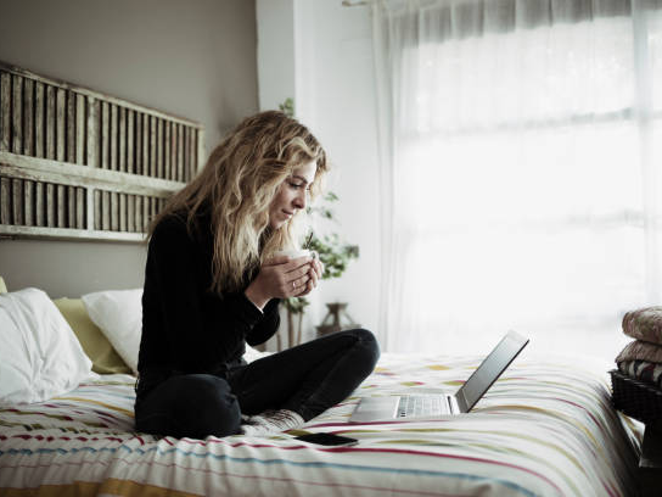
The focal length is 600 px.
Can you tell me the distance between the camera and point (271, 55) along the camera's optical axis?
388 cm

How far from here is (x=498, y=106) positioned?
12.1ft

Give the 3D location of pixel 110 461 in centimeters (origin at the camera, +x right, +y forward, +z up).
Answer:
(-39, 105, -38)

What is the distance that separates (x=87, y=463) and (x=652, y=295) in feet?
10.4

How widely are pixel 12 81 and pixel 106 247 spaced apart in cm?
79

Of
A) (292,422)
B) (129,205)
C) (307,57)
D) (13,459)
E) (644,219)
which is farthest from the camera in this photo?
(307,57)

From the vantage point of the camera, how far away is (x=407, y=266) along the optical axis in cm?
381

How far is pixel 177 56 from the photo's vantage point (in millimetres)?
3153

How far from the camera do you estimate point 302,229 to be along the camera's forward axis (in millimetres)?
1887

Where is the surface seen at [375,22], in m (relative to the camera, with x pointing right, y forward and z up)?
(0.29, 3.93, 1.48)

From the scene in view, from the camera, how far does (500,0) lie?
368cm

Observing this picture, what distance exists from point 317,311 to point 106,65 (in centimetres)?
204

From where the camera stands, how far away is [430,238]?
3.81 metres

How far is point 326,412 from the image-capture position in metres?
1.46

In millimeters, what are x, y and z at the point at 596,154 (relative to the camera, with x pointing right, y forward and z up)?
(1535, 3501, 545)

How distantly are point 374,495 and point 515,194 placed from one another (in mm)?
3037

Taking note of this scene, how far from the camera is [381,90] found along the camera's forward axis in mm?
3969

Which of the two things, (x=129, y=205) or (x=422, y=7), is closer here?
(x=129, y=205)

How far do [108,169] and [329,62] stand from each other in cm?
213

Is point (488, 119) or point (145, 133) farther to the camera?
point (488, 119)

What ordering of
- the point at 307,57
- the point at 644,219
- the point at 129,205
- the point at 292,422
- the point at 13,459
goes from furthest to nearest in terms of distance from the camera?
the point at 307,57 → the point at 644,219 → the point at 129,205 → the point at 292,422 → the point at 13,459

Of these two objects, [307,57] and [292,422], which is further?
[307,57]

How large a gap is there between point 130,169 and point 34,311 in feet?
3.58
